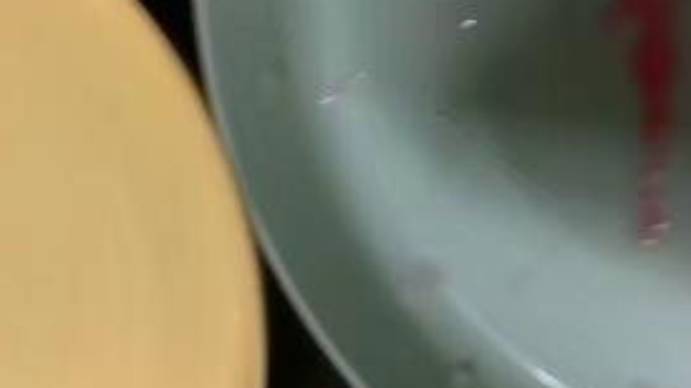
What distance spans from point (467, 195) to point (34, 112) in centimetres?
9.5

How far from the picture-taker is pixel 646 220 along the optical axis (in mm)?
137

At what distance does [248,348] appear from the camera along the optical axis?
16.5cm

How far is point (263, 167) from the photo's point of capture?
14.7cm

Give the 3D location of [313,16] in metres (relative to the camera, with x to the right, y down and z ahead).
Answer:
(-0.006, -0.029, 0.137)

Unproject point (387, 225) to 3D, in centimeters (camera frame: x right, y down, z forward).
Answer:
(0.7, 0.6, 14.9)

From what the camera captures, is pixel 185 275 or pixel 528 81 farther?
pixel 185 275

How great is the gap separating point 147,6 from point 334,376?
8.2 cm

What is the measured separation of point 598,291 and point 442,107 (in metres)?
0.040

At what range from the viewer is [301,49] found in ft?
0.457

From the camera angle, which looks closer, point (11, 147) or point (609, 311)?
point (609, 311)

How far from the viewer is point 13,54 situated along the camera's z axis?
0.564 feet

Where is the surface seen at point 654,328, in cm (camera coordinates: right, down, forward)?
(4.9, 2.2, 13.9)

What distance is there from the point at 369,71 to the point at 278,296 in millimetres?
50

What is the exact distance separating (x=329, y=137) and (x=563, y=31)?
0.041m

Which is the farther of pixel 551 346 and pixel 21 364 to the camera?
pixel 21 364

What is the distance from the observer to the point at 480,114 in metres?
0.141

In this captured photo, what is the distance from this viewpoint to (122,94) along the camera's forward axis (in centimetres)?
16.3

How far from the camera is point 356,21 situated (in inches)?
5.42

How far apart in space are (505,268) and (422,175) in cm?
2.1

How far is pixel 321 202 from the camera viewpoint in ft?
0.491
